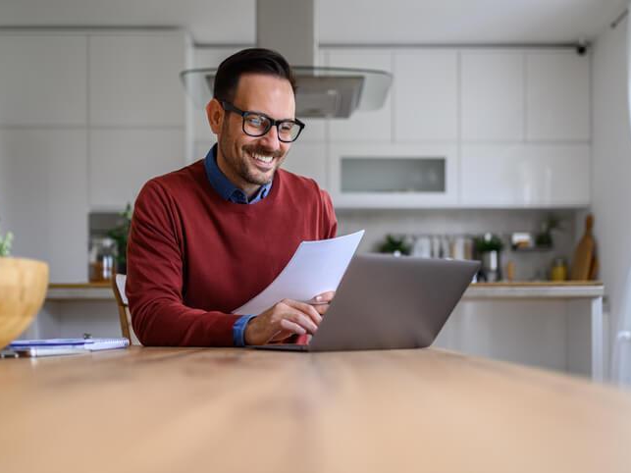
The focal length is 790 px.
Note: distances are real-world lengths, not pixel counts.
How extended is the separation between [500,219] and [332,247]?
196 inches

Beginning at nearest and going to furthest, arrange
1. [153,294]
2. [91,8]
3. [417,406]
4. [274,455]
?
[274,455]
[417,406]
[153,294]
[91,8]

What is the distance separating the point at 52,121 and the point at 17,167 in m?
0.40

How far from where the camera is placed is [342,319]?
3.64ft

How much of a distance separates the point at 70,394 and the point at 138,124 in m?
5.21

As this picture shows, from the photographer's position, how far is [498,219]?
19.8ft

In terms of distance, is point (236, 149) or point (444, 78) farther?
point (444, 78)

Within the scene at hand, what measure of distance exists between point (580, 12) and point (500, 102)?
856 mm

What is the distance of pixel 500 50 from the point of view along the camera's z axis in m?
5.75

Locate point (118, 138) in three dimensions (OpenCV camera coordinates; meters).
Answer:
(-1.37, -0.68, 5.50)

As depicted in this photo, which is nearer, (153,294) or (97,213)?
(153,294)

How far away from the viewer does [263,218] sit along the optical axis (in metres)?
1.84

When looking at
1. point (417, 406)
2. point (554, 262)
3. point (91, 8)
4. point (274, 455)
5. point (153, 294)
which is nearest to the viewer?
point (274, 455)

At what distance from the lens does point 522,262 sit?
19.9 feet

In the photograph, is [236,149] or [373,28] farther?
[373,28]

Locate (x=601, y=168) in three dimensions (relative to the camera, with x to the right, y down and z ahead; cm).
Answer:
(199, -48, 552)

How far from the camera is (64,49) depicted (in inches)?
216

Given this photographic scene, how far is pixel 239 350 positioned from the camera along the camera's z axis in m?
1.13

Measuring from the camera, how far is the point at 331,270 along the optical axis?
1.35 m

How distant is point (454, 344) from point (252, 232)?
2.94 meters

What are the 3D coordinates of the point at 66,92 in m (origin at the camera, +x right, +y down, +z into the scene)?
(-1.73, -1.00, 5.50)

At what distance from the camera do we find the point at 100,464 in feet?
0.86

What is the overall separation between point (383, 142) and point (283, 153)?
3912 mm
